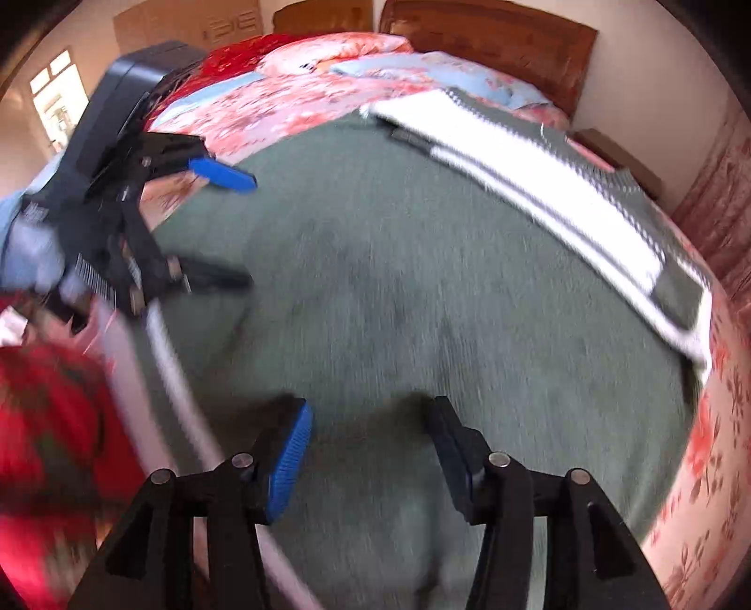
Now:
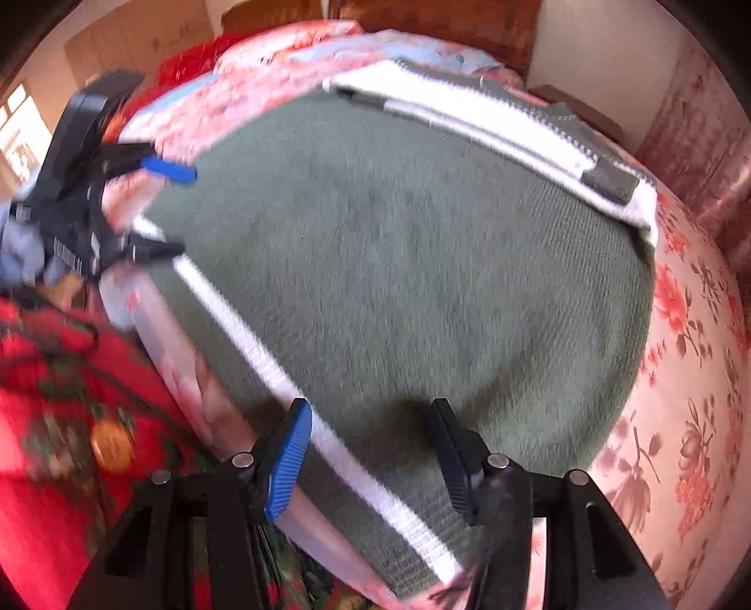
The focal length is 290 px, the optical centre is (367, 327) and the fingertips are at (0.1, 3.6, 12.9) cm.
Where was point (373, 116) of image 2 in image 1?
[415, 162]
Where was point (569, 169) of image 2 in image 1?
[639, 280]
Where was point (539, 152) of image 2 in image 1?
[609, 251]
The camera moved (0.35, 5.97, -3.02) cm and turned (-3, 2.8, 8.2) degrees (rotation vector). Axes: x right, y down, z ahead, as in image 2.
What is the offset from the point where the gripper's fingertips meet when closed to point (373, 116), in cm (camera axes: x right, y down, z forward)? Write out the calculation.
Match in image 1: (415, 162)
Lens distortion: too large to triangulate
Estimated depth: about 20.9 cm
Right of the camera: about 0.6 cm
Down from the camera: about -18.9 cm
Offset = (right, down, depth) - fingertips = (0.6, -18.9, 20.9) - (0.1, 3.6, 12.9) = (0.5, -22.5, 8.0) cm
Between the fingers? no
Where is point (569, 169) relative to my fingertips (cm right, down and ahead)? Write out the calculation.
Match in image 1: (639, 280)
Lens distortion: too large to triangulate
Estimated depth: about 17.3 cm
Right of the camera: about 17.1 cm
Down from the camera: about -13.5 cm
Offset = (right, down, depth) - fingertips = (17.1, -13.5, 17.3) - (0.1, 3.6, 12.9) = (17.0, -17.1, 4.4) cm
Between the fingers? no
